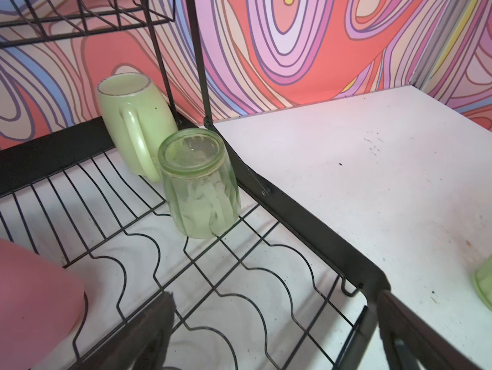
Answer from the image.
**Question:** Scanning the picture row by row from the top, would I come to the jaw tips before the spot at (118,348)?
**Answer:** Yes.

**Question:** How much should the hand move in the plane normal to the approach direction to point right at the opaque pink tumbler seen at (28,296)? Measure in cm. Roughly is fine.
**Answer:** In the end effector's frame, pointing the fingers straight at the opaque pink tumbler seen at (28,296) calls for a shift of 17cm to the left and 4cm down.

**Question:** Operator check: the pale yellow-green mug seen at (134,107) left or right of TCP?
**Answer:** It's left for the pale yellow-green mug seen at (134,107).

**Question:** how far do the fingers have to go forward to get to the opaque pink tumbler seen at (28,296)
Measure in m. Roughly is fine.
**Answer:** I'd say 0.04m.

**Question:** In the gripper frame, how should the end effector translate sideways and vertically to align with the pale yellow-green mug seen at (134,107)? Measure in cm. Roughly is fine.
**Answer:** The in-plane displacement from the gripper axis to the pale yellow-green mug seen at (134,107) amounts to 16cm to the left and 5cm up.

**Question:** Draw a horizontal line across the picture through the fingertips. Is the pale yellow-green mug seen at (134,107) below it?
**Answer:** No.

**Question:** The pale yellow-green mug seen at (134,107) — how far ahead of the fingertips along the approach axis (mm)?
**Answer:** The pale yellow-green mug seen at (134,107): 190mm.

